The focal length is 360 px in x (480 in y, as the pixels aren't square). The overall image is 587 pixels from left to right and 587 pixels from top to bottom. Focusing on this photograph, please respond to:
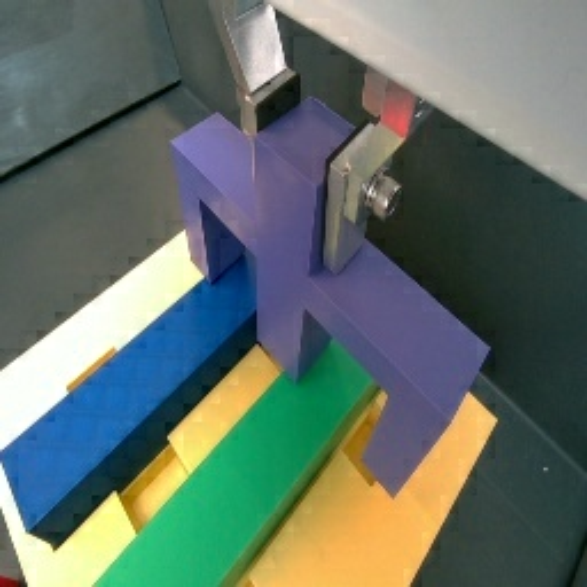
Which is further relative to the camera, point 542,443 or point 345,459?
point 542,443

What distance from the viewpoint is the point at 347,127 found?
0.434 ft

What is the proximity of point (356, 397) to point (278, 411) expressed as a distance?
4.2 centimetres

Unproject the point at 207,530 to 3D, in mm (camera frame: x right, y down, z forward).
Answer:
(-36, 80, 160)

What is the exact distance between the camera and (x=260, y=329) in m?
0.196

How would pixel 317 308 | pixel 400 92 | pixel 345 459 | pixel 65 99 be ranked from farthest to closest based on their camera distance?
pixel 65 99 > pixel 345 459 > pixel 317 308 > pixel 400 92

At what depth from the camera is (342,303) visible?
13.7cm

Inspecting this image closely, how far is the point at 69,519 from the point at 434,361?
0.180 meters

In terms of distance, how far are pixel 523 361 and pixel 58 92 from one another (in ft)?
1.659

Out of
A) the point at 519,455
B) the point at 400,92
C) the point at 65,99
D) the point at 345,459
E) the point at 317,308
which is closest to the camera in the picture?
the point at 400,92

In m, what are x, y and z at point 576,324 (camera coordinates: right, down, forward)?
(0.193, 0.016, 0.236)

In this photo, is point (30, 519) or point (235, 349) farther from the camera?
point (235, 349)

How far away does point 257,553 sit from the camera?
7.03 inches

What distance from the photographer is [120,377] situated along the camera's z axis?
0.193 metres

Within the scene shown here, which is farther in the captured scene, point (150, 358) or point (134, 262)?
point (134, 262)

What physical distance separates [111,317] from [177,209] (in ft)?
0.483

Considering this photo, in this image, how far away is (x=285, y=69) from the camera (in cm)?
13.3

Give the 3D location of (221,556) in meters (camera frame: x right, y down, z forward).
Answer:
(-0.029, 0.086, 0.155)

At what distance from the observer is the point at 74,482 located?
167mm

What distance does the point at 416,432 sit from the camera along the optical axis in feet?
0.436

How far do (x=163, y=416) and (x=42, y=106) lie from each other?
0.355m

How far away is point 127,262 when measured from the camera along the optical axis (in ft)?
1.095

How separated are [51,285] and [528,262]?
0.386m
